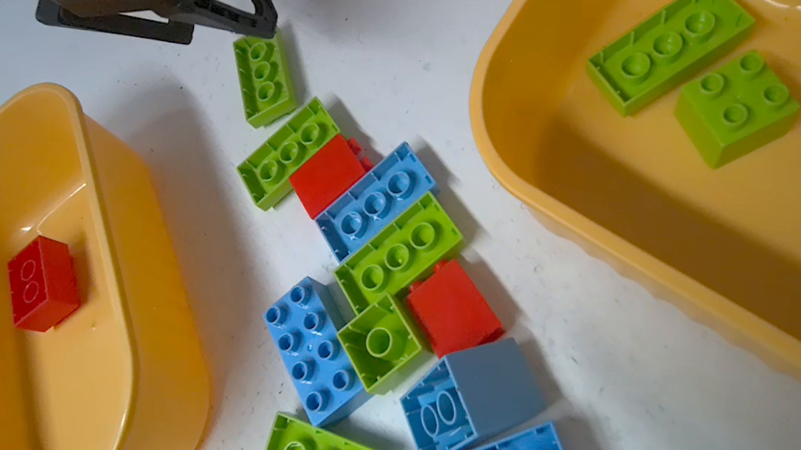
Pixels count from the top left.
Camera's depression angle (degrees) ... 59
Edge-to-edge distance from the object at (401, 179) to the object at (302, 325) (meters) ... 0.016
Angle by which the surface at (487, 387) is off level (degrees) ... 48
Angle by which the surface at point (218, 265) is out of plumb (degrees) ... 90
